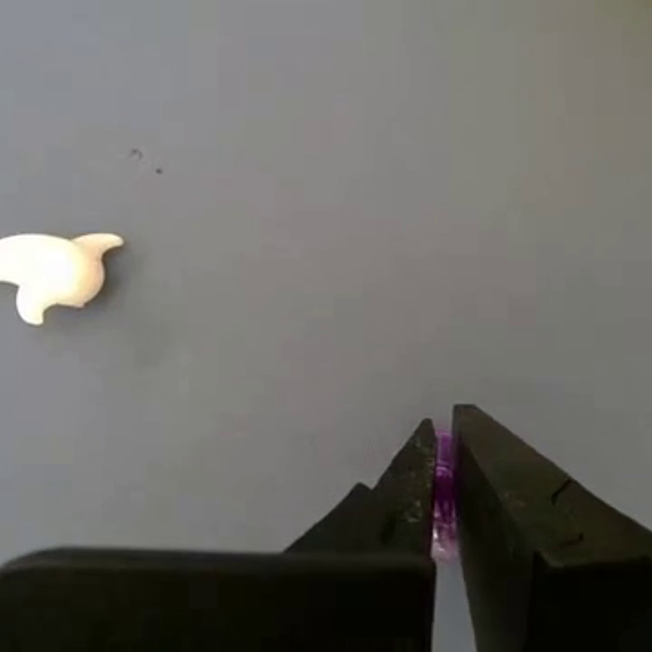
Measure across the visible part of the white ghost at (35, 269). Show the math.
Physical size ≈ 2.0 cm
Edges: (35, 234), (35, 325)
Size in the image = 325 - 234 = 91 px
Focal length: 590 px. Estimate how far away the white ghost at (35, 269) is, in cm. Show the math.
Depth = focal length * physical size / size in the image = 590 * 2.0 / 91 = 13.0 cm
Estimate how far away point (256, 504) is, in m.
0.12
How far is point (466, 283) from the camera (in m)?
0.12
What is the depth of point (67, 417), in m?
0.13
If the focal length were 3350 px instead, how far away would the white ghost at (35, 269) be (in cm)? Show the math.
Depth = focal length * physical size / size in the image = 3350 * 2.0 / 91 = 73.6 cm
